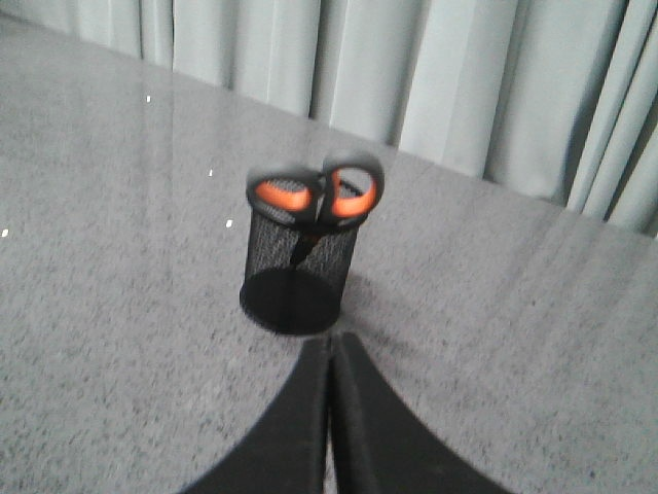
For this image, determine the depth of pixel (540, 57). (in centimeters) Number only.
65.9
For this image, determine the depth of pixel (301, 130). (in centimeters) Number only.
74.6
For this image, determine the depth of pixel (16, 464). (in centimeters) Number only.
25.7
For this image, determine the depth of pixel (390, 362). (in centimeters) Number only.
36.8
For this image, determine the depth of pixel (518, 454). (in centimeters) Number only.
31.9
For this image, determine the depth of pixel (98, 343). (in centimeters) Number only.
33.4
